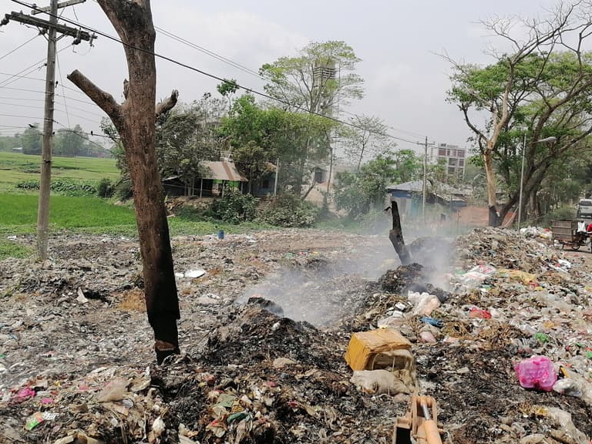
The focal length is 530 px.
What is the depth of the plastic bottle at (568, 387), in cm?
611.3
